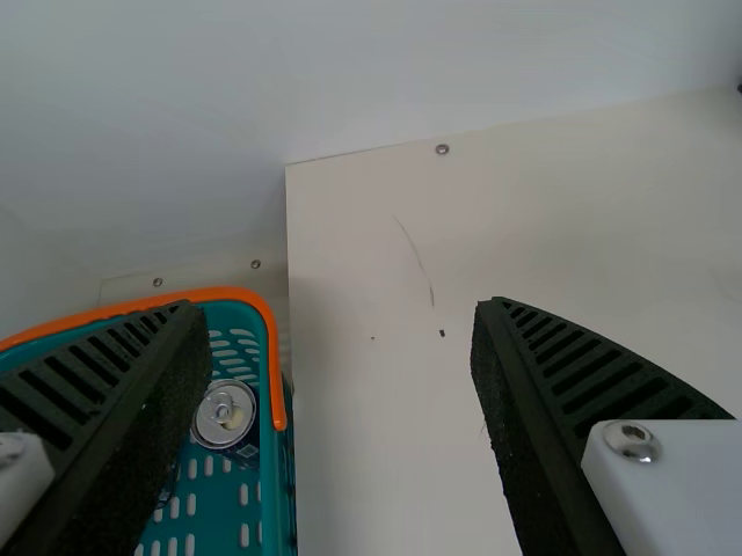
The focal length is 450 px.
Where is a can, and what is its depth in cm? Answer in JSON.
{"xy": [225, 428], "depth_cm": 34.3}
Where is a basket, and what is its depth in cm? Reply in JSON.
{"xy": [227, 510], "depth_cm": 45.2}
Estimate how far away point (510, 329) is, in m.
0.104
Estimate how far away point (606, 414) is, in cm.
7.8
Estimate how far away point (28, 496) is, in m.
0.061
